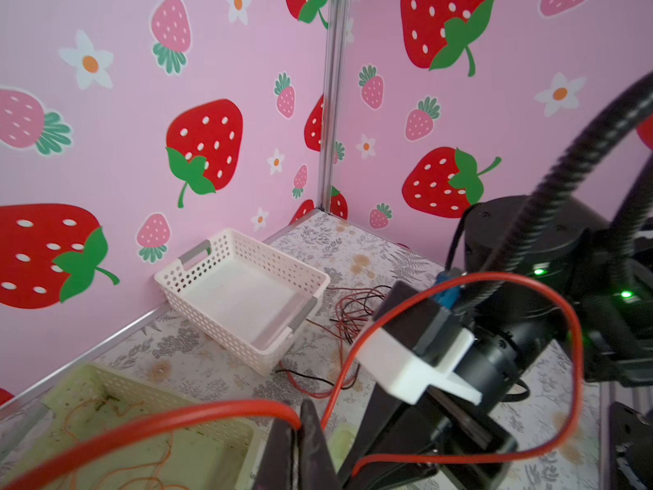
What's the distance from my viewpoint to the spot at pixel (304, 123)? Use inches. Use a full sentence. Seen from the camera, the spot at pixel (304, 123) lies at a depth of 29 in.
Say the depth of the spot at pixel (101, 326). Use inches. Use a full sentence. The camera is separated from the spot at pixel (101, 326) by 19 in.
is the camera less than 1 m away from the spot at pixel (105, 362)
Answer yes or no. Yes
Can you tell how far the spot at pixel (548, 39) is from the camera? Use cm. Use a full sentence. Relative to the camera, the spot at pixel (548, 39) sits at a depth of 51 cm.
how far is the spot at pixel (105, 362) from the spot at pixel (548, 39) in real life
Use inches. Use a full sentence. The segment joining the spot at pixel (548, 39) and the spot at pixel (105, 362) has a length of 36 in.
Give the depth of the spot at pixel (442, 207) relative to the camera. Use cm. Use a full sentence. Measured from the camera, the spot at pixel (442, 207) is 74 cm away.
